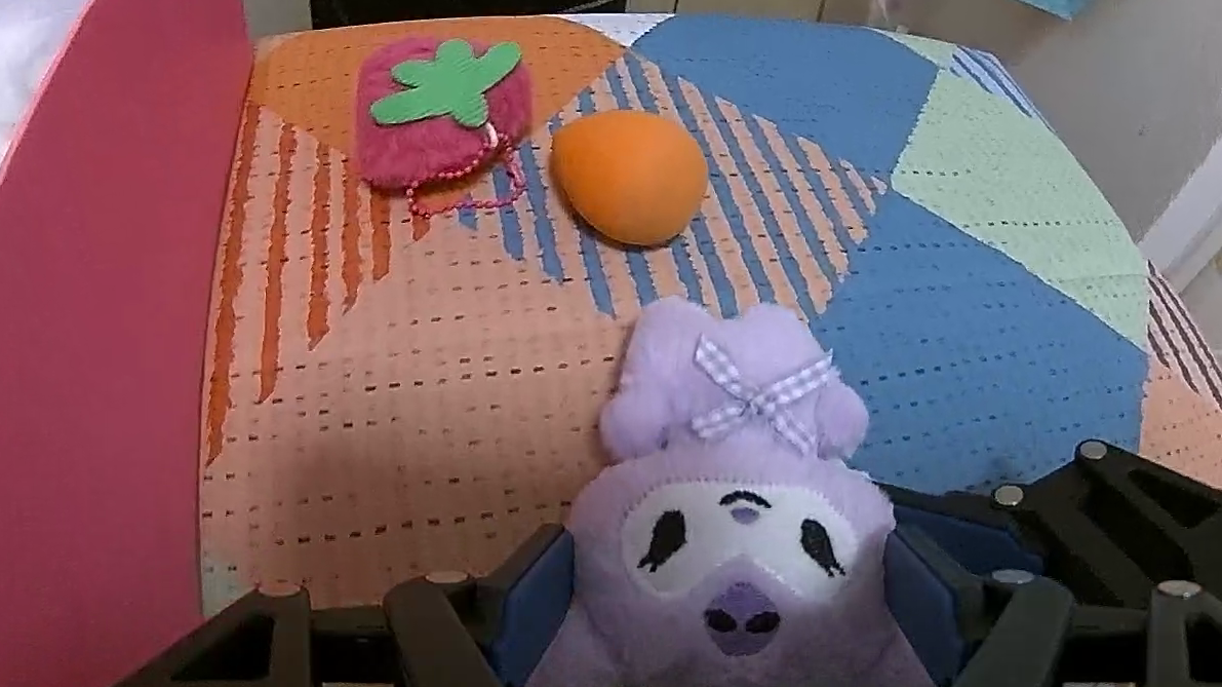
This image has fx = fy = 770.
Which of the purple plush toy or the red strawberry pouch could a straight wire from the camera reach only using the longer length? The red strawberry pouch.
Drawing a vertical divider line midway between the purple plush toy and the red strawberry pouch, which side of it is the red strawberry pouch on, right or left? Left.
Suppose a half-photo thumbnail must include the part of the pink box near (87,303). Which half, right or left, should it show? Left.
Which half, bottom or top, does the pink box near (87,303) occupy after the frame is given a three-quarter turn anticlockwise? Top.
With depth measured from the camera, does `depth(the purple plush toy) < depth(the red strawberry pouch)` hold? Yes.
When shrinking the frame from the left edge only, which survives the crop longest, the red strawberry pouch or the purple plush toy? The purple plush toy.
